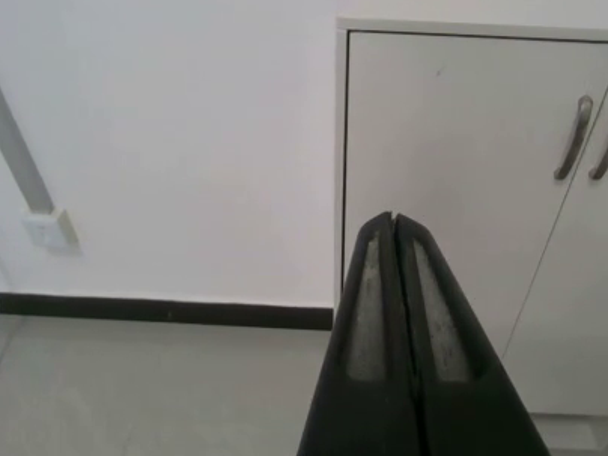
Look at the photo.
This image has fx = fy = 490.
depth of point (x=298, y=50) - 0.633 m
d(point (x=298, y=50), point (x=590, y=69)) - 0.362 m
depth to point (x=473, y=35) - 0.363 m
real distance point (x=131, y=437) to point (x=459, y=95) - 0.734 m
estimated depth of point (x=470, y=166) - 0.431 m
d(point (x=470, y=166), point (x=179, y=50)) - 0.411 m
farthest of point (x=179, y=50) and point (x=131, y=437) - point (x=131, y=437)
